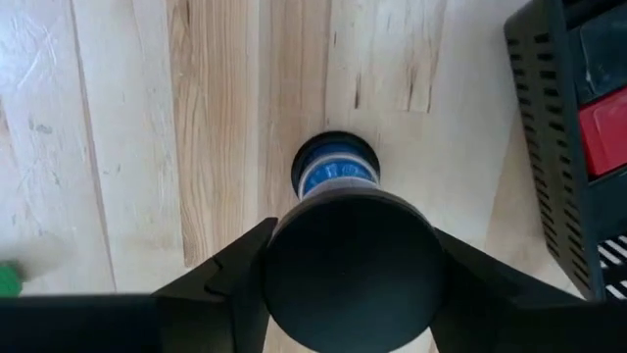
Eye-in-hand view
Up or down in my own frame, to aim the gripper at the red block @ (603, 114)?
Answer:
Move up.
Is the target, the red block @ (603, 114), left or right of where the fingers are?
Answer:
Looks like right.
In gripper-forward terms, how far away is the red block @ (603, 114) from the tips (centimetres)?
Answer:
4.9 cm.
